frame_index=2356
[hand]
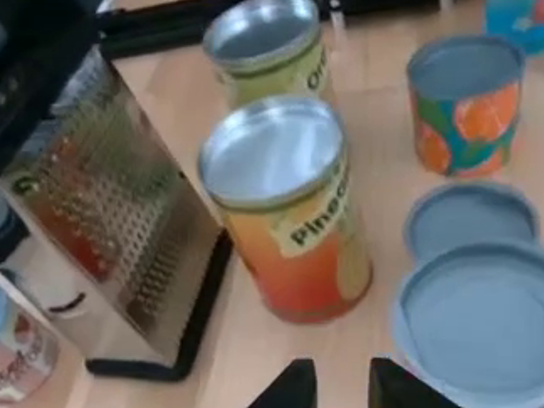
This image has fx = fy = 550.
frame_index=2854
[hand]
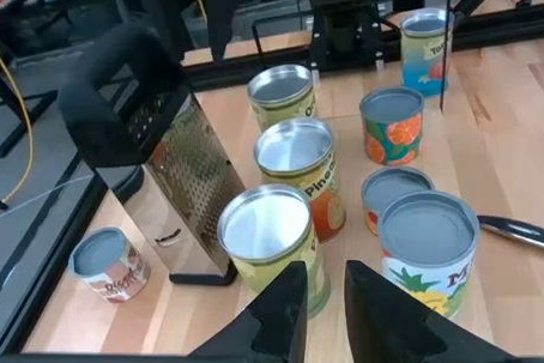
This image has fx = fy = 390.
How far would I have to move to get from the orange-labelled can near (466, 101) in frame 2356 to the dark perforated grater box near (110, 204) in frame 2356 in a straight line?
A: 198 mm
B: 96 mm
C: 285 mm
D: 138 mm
A
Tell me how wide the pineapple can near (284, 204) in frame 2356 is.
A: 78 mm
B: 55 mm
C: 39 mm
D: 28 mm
B
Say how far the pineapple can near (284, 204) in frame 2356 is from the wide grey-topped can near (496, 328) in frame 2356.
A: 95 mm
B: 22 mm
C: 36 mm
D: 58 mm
A
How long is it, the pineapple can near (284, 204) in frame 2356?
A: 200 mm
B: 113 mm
B
